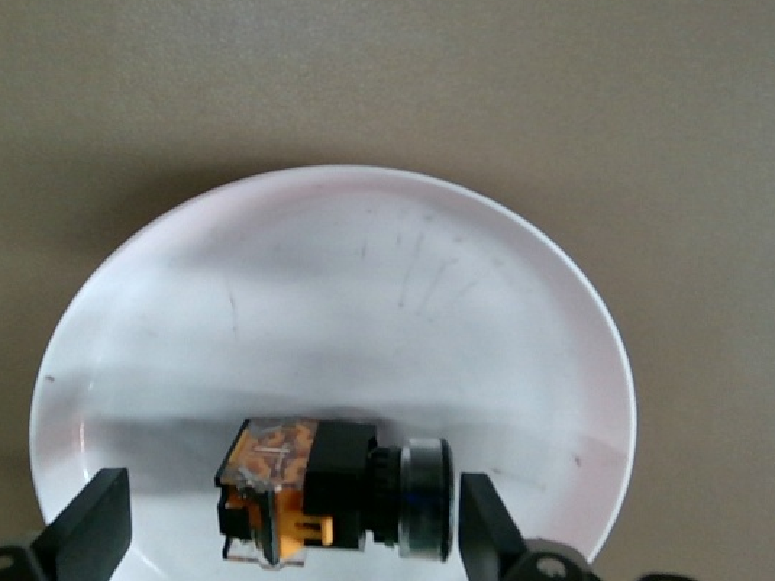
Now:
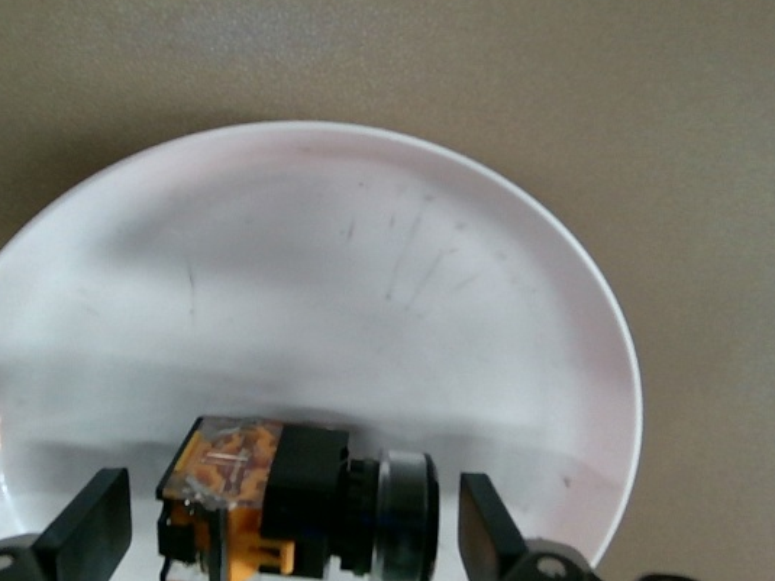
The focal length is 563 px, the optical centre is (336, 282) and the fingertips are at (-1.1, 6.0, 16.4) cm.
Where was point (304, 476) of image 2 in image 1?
[337, 463]
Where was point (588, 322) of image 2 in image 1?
[580, 317]
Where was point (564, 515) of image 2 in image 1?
[577, 491]
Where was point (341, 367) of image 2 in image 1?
[365, 368]
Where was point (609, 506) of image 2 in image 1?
[615, 482]
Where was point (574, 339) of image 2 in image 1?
[569, 333]
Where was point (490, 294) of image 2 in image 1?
[490, 297]
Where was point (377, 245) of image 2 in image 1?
[387, 261]
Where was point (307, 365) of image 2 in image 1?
[336, 368]
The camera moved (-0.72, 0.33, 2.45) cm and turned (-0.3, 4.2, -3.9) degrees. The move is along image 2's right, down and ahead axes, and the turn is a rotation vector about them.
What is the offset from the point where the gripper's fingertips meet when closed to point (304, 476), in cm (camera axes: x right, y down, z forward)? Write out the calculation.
Match in image 1: (337, 463)
Lens distortion: small
Without the rotation = (337, 463) rotated by (0.3, -4.2, 3.9) degrees = (283, 459)
Parallax in x = 283 - 304 = -21 px
Pixels from centre = 283 - 336 = -53 px
Depth = (focal length * move right - pixels from centre * move ahead) / parallax = (563 * (-0.72) - (-53) * 2.45) / (-21) = (-405.36 - (-129.85)) / (-21) = -275.51 / (-21) = 13.1 cm
Right of the camera = (x - centre x) * depth / focal length = (304 - 336) * 13.1 / 563 = -0.7 cm
Down from the camera = (y - centre y) * depth / focal length = (476 - 282) * 13.1 / 563 = 4.5 cm
From the fingertips = (right, down, depth) - fingertips = (-0.7, 4.5, 13.1) - (-1.1, 6.0, 16.4) = (0.4, -1.5, -3.3) cm
Between the fingers? maybe
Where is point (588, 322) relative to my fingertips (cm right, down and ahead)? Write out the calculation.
Match in image 1: (580, 317)
Lens distortion: small
Without the rotation = (580, 317) rotated by (0.3, -4.2, 3.9) degrees = (530, 328)
Parallax in x = 530 - 588 = -58 px
Pixels from centre = 530 - 336 = 194 px
Depth = (focal length * move right - pixels from centre * move ahead) / parallax = (563 * (-0.72) - 194 * 2.45) / (-58) = (-405.36 - 475.3) / (-58) = -880.66 / (-58) = 15.2 cm
Right of the camera = (x - centre x) * depth / focal length = (588 - 336) * 15.2 / 563 = 6.8 cm
Down from the camera = (y - centre y) * depth / focal length = (322 - 282) * 15.2 / 563 = 1.1 cm
From the fingertips = (right, down, depth) - fingertips = (6.8, 1.1, 15.2) - (-1.1, 6.0, 16.4) = (7.9, -4.9, -1.2) cm
Between the fingers? no
